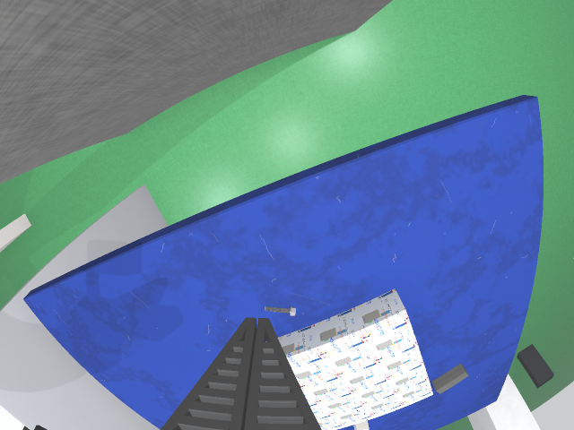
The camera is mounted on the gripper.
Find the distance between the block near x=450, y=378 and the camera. Approximately 38.9 centimetres.
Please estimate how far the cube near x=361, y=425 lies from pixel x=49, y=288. Approximately 61.6 centimetres.
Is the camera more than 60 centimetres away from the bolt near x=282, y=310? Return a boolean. false
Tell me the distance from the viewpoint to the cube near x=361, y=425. Close to 44.6 centimetres.
